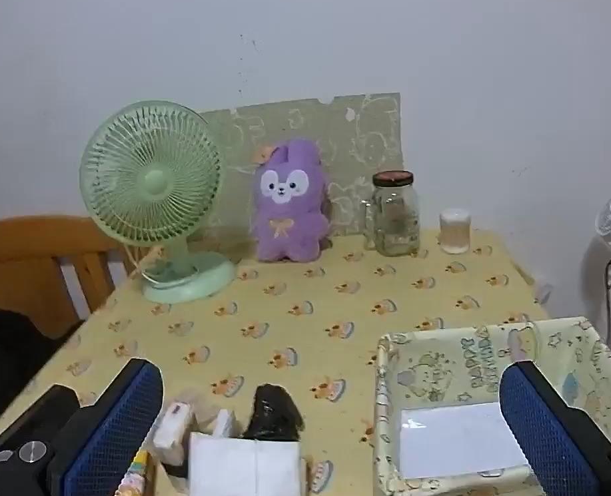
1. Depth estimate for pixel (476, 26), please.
0.639 m
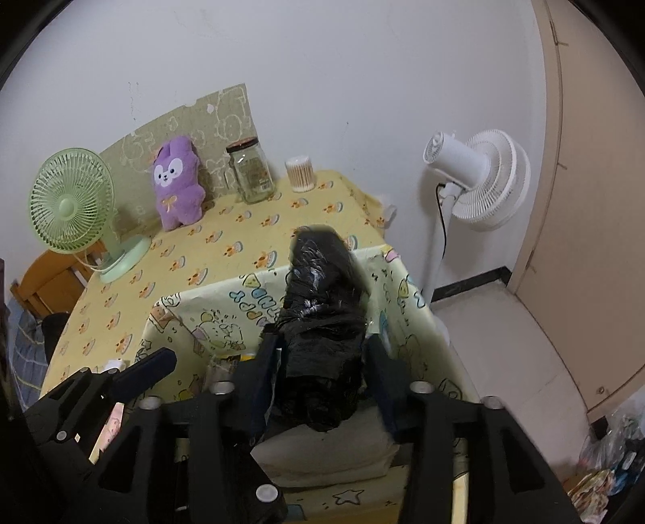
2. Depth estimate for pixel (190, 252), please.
0.422 m
